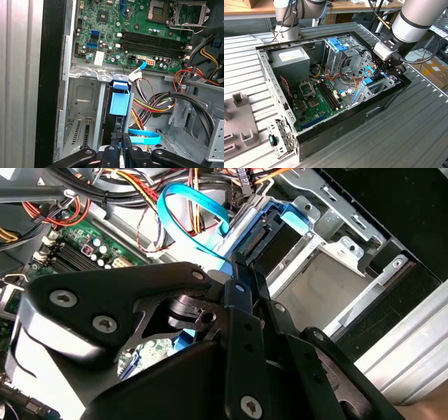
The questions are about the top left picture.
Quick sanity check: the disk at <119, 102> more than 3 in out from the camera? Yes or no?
yes
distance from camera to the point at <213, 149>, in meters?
around 0.184 m
